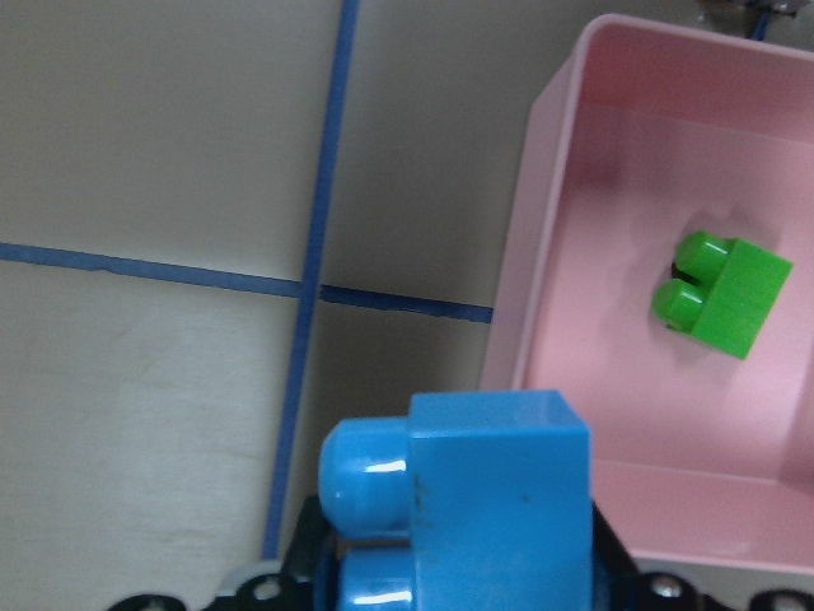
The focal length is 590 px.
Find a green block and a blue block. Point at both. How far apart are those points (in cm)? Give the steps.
Green block: pixel (721, 298), depth ≈ 32.9 cm
Blue block: pixel (476, 477), depth ≈ 12.1 cm
Offset across the image ≈ 16.5 cm
Depth offset = 32.9 - 12.1 = 20.8 cm
Distance = √(offset across the image² + depth offset²) = √(16.5² + 20.8²) = 26.5 cm
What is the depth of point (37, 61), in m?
0.326
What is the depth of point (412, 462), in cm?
12.1
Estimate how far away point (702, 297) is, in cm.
33.1
